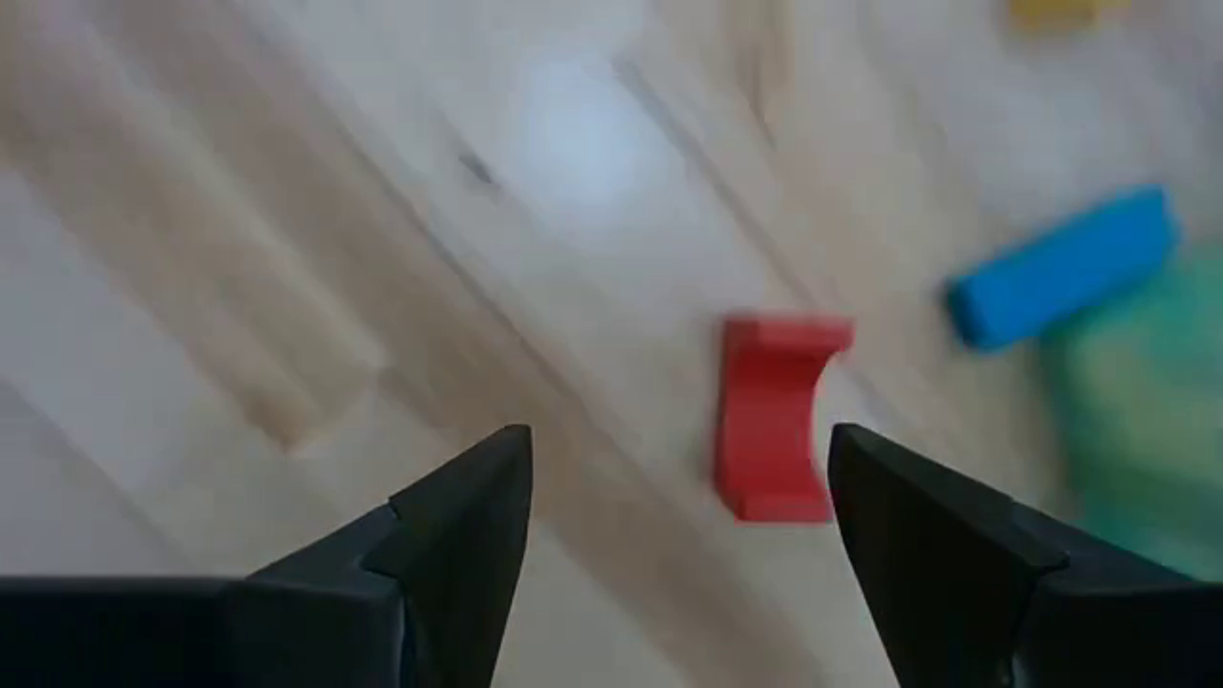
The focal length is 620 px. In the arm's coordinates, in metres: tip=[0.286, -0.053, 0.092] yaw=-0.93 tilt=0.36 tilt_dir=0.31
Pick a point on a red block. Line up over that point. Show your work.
Red block: at (778, 346)
Going straight down, the gripper lands at: (618, 395)
Gap right in the picture ≈ 0.051 m
Gap up in the picture ≈ 0.016 m
Picture right, in the arm's axes = (cos(yaw), sin(yaw)) = (cos(-0.93), sin(-0.93)) = (0.598, -0.802)
Picture up, in the arm's axes = (-sin(yaw), cos(yaw)) = (0.802, 0.598)
Move = gap right × picture right + gap up × picture up = 0.051 × (0.598, -0.802) + 0.016 × (0.802, 0.598) = (0.043, -0.031) m
Target = tip + move = (0.286, -0.053) + (0.043, -0.031) = (0.329, -0.084) m
Length of the move = √(0.043² + (-0.031)²) = 0.053 m
Already lined up (within 0.02 m)? 0.053 ≥ 0.02, so no
